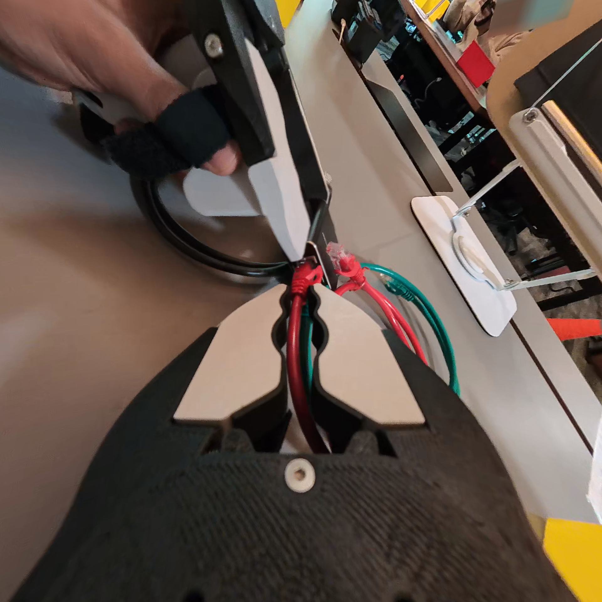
- What depth would a depth sensor at the camera report for the spot at pixel <455, 93>, in inches? Round it.
- 54 in
- What depth would a depth sensor at the camera report for the spot at pixel <592, 219>, in inches? Round it.
- 9 in
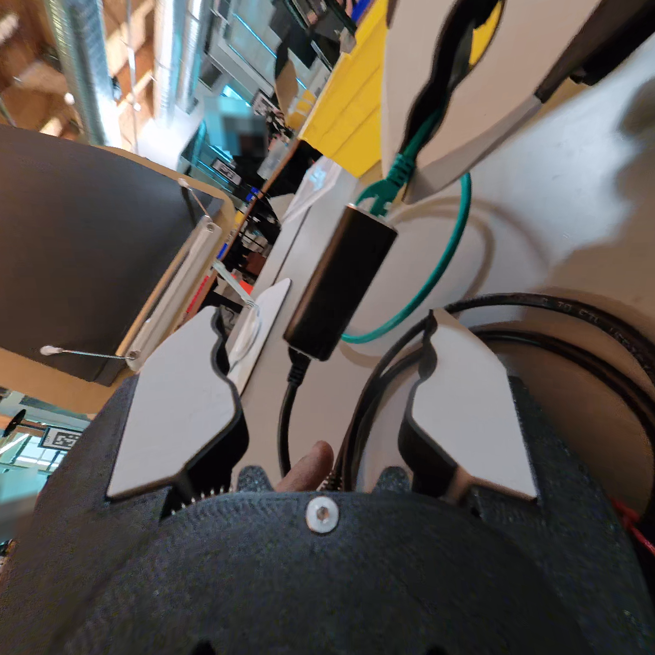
- What depth would a depth sensor at the camera report for the spot at pixel <279, 47>, in inches? Round it.
- 80 in
- What depth would a depth sensor at the camera report for the spot at pixel <276, 459>, in inches? Round it.
- 10 in
